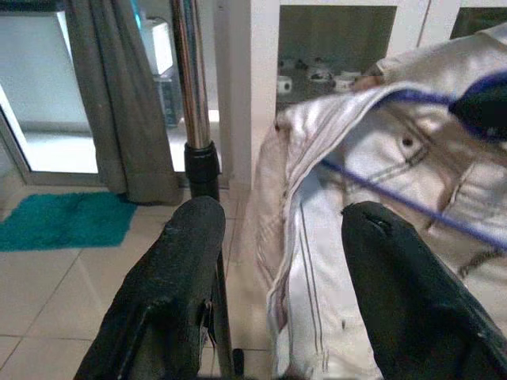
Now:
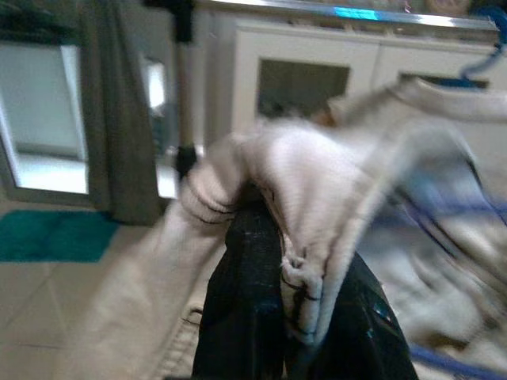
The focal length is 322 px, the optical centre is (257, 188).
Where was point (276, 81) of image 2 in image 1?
[300, 33]
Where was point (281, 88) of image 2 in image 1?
[306, 41]
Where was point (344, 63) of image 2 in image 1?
[385, 3]
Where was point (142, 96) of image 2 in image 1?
[146, 65]
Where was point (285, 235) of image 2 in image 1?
moved
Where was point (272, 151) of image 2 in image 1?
moved
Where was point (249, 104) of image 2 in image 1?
[270, 65]
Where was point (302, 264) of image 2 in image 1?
moved
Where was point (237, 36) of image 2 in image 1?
out of view
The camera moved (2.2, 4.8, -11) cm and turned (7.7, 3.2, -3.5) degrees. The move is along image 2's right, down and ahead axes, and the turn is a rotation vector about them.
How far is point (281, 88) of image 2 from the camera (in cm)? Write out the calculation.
In image 1: (306, 41)
Lens distortion: small
Without the rotation = (306, 41) rotated by (-7.7, -3.2, 3.5) degrees = (293, 94)
Disparity in x = 293 - 281 = 12 px
Pixels from centre = 293 - 257 = 36 px
Depth = (focal length · move right - pixels from centre · move ahead) / disparity = (322 · 2.2 - 36 · (-11)) / 12 = (708.4 - (-396)) / 12 = 1104.4 / 12 = 92.0 cm
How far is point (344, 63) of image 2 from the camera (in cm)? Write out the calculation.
In image 1: (385, 3)
Lens distortion: small
Without the rotation = (385, 3) rotated by (-7.7, -3.2, 3.5) degrees = (366, 66)
Disparity in x = 366 - 344 = 22 px
Pixels from centre = 366 - 257 = 109 px
Depth = (focal length · move right - pixels from centre · move ahead) / disparity = (322 · 2.2 - 109 · (-11)) / 22 = (708.4 - (-1199)) / 22 = 1907.4 / 22 = 86.7 cm
